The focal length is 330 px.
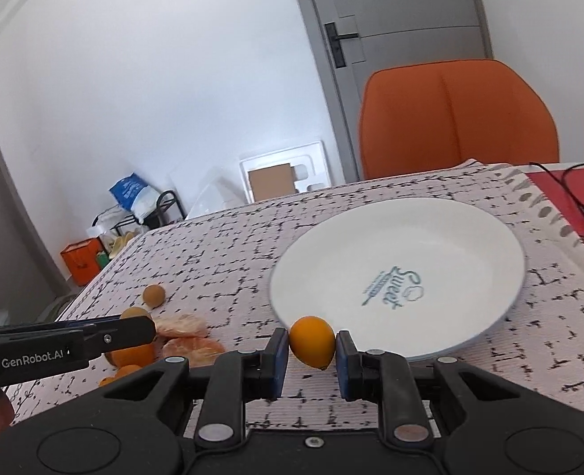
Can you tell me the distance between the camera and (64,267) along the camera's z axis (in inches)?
93.05

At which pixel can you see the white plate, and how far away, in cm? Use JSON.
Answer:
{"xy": [439, 248], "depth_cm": 28.5}

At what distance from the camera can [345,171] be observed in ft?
5.630

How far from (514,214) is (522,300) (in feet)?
0.453

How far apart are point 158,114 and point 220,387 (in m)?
1.981

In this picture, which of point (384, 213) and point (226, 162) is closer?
point (384, 213)

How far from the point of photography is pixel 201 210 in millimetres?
1735

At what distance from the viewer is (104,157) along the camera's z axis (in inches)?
75.93

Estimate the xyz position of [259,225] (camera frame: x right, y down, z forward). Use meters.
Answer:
(-0.046, -0.017, 0.468)

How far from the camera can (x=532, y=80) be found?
96.0 centimetres

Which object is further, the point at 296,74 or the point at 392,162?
the point at 296,74

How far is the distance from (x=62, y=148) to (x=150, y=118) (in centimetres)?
84.7

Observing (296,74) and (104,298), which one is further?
(296,74)

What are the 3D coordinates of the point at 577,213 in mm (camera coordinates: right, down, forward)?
(325, -34, 278)

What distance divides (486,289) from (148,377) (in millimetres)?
231

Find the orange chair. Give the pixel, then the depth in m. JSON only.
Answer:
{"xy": [457, 114], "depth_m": 0.662}

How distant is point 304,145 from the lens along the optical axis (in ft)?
5.569

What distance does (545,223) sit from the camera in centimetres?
26.8

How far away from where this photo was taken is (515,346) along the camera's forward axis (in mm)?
180
